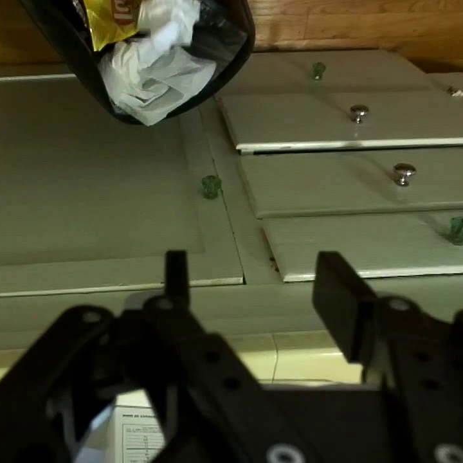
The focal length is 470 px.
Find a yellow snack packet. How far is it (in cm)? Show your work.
Location: (109, 22)
Edge pixels: (87, 25), (137, 25)
Span in pixels = 137 − 87 = 50 px
Actual span ≈ 5.8 cm
Depth = focal length × actual span ÷ span in pixels = 470 × 5.8 ÷ 50 = 54.5 cm
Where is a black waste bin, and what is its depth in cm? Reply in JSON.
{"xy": [70, 51], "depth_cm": 57.2}
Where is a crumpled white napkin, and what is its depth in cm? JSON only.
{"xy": [155, 76], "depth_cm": 58.5}
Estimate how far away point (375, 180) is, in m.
0.670
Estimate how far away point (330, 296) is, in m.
0.154
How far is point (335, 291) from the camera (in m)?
0.148
